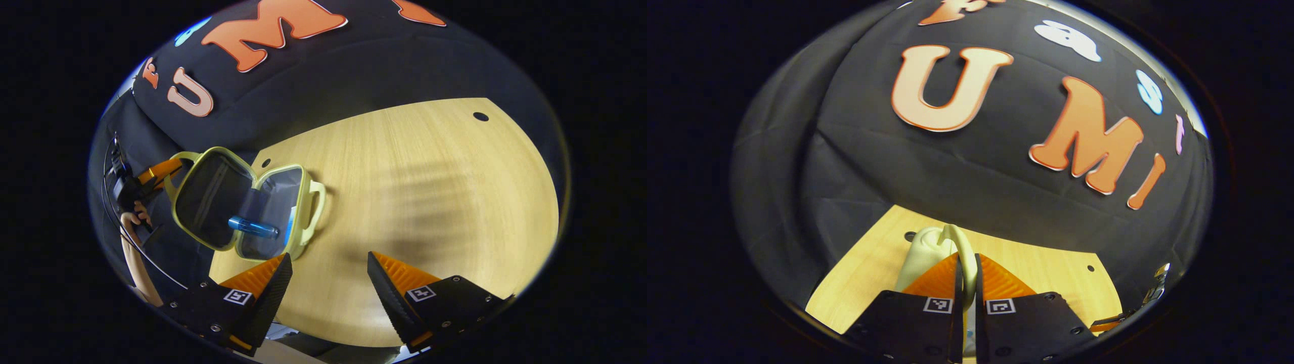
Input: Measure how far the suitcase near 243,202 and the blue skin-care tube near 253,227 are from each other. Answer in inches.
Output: 4.4
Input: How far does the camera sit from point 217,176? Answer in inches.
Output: 15.9
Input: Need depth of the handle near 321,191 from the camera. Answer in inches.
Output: 14.4
